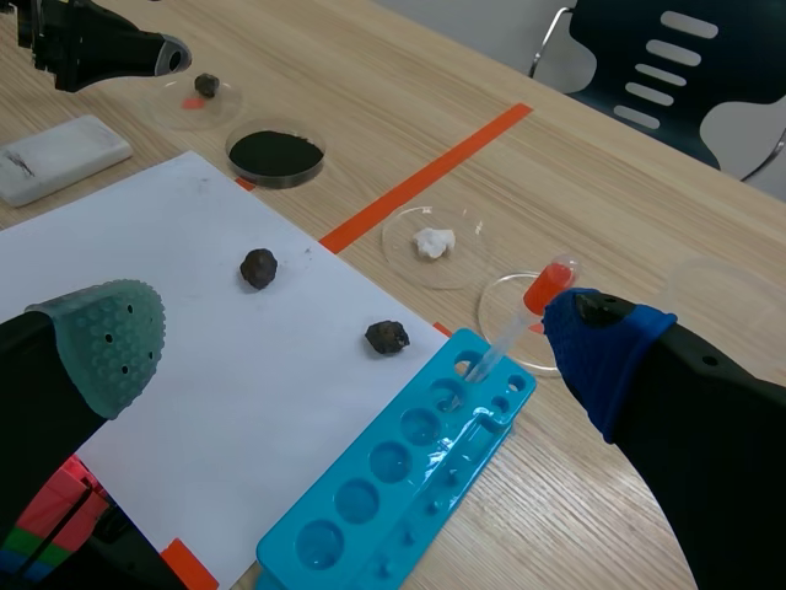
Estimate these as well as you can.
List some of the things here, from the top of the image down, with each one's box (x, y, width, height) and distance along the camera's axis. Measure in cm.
black chair: [529, 0, 257, 168], 102.2 cm
clear petri dish: [144, 74, 99, 56], 47.3 cm
dark rock: [194, 74, 26, 24], 47.1 cm
white rectangular block: [0, 116, 133, 90], 38.1 cm
clear petri dish: [226, 118, 101, 71], 43.9 cm
dark green powder: [230, 130, 94, 47], 43.8 cm
white paper sheet: [0, 152, 445, 436], 32.0 cm
clear petri dish: [382, 206, 108, 83], 38.7 cm
white cotton piece: [413, 227, 43, 32], 38.3 cm
dark rock: [239, 248, 39, 42], 34.0 cm
clear petri dish: [653, 257, 133, 128], 39.6 cm
clear petri dish: [477, 272, 83, 105], 37.1 cm
dark rock: [365, 321, 45, 33], 31.8 cm
blue test tube rack: [257, 329, 278, 261], 19.7 cm

